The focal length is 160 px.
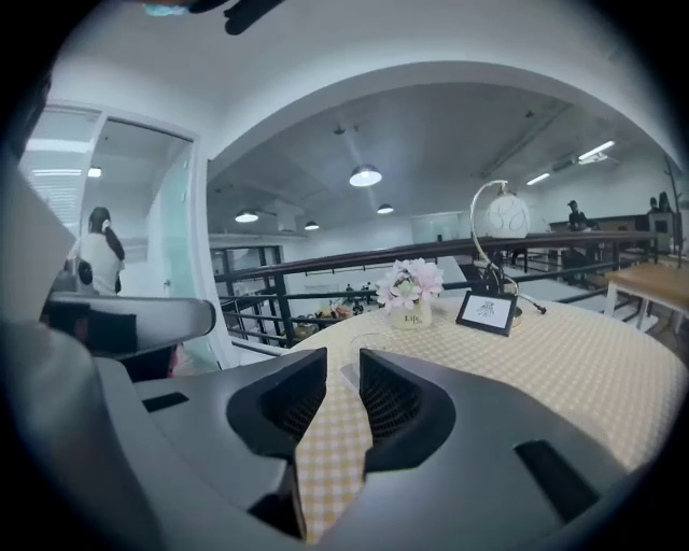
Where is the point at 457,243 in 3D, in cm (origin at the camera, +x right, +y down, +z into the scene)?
(53.4, -13.5, 67.9)

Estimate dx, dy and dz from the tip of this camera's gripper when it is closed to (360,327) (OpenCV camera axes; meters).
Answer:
(0.055, 0.120, 0.384)

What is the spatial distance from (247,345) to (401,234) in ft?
16.698

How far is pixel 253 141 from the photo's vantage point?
1.094 metres

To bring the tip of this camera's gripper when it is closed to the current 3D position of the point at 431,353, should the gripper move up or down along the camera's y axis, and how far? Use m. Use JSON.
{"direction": "down", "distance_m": 0.124}

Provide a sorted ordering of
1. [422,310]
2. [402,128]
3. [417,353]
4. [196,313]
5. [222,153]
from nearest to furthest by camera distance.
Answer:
1. [196,313]
2. [417,353]
3. [422,310]
4. [222,153]
5. [402,128]

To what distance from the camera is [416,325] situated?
417 millimetres

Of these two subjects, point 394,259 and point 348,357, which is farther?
point 394,259

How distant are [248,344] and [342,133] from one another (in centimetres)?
336.1

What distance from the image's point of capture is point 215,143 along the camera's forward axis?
107.3 cm

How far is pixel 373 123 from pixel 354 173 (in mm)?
987

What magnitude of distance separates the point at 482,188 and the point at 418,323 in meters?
0.417

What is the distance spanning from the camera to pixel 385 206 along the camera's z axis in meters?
4.584

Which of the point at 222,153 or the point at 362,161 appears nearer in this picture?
the point at 222,153

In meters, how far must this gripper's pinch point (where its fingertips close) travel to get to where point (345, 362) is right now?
0.268

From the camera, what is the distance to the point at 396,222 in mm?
5158

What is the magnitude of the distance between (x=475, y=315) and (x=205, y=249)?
5.898 feet

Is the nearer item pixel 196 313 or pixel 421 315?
pixel 196 313

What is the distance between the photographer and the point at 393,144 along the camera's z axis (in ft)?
8.530

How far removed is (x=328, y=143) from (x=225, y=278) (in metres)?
2.763

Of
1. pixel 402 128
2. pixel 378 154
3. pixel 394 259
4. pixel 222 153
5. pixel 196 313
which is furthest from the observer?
pixel 378 154

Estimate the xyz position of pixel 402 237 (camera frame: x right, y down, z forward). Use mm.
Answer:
(1894, -1154, 5141)

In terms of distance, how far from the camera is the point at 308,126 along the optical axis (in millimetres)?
2011

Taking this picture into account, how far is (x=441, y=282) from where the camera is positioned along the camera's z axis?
1.203 ft

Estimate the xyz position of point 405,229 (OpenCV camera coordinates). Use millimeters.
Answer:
(2002, -1404, 5099)

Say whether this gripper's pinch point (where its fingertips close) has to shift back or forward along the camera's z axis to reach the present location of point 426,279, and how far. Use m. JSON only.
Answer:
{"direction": "forward", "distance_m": 0.264}

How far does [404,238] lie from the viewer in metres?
5.127
